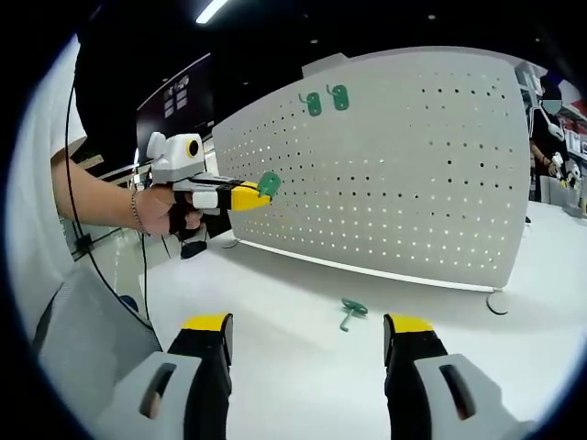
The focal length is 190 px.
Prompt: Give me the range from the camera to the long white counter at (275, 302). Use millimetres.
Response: approximately 313 mm

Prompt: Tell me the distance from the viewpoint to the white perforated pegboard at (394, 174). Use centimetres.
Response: approximately 26.0 cm

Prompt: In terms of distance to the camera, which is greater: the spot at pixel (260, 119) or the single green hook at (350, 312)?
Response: the spot at pixel (260, 119)

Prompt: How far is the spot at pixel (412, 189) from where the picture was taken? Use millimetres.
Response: approximately 251 mm

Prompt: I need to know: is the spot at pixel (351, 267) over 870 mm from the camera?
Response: nope

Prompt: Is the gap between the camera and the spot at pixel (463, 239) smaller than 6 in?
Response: nope

